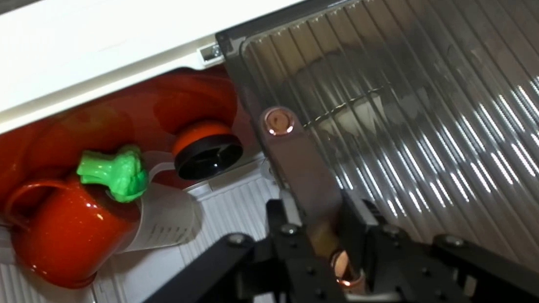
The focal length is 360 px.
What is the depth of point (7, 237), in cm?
33.5
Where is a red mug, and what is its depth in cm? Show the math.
Pixel: (79, 226)
Opposite edges: (13, 191), (111, 255)
Size in pixels = √((111 − 13)² + (255 − 191)²) = 117 px
True size ≈ 10.4 cm
Depth = focal length × true size / size in pixels = 360 × 10.4 / 117 = 32.0 cm
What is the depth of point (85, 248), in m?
0.337
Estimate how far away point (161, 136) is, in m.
0.348
